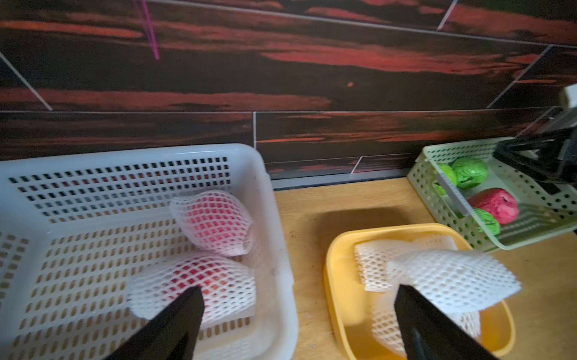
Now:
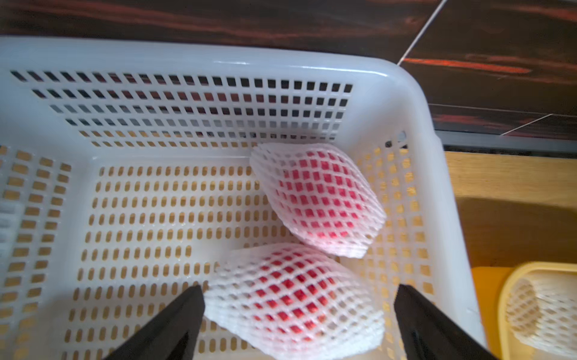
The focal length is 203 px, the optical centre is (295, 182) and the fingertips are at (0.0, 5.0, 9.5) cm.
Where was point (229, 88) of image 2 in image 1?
[153, 168]
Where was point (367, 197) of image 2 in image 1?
[239, 212]
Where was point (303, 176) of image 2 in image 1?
[200, 209]
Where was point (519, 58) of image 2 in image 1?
[311, 133]
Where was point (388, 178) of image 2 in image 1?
[255, 202]
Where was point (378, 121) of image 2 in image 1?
[246, 173]
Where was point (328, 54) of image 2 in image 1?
[207, 144]
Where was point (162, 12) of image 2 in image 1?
[111, 137]
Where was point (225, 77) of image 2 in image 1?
[150, 163]
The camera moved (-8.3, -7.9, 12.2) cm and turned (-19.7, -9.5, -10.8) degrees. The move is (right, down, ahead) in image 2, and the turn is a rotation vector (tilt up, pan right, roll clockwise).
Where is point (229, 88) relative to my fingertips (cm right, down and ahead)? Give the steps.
Same point in image 1: (153, 168)
Lens distortion: small
Without the rotation = (153, 168) rotated by (19.7, 9.5, 10.8) degrees = (198, 74)
Shift in x = 198 - 229 = -31 px
Pixels from centre = 198 - 295 = -97 px
Depth = (focal length × move right - pixels from centre × move ahead) / shift = (203 × (-8.3) - (-97) × 12.2) / (-31) = (-1684.9 - (-1183.4)) / (-31) = -501.5 / (-31) = 16.2 cm
Right of the camera ≈ -5.3 cm
Down from the camera ≈ -7.0 cm
Offset = (right, down, depth) - fingertips = (-5.3, -7.0, 16.2) - (0.0, 5.0, 9.5) = (-5.3, -12.0, 6.7) cm
Would the fingertips close on that exact spot? no
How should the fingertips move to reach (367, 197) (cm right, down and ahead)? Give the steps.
Same point in image 1: (239, 212)
Lens distortion: small
Without the rotation = (239, 212) rotated by (19.7, 9.5, 10.8) degrees = (276, 134)
Shift in x = 276 - 367 = -91 px
Pixels from centre = 276 - 295 = -19 px
Depth = (focal length × move right - pixels from centre × move ahead) / shift = (203 × (-8.3) - (-19) × 12.2) / (-91) = (-1684.9 - (-231.8)) / (-91) = -1453.1 / (-91) = 16.0 cm
Right of the camera = (x - centre x) × depth / focal length = (367 - 295) × 16.0 / 203 = 5.7 cm
Down from the camera = (y - centre y) × depth / focal length = (197 - 182) × 16.0 / 203 = 1.2 cm
Offset = (right, down, depth) - fingertips = (5.7, 1.2, 16.0) - (0.0, 5.0, 9.5) = (5.7, -3.8, 6.5) cm
Would the fingertips close on that exact spot? no
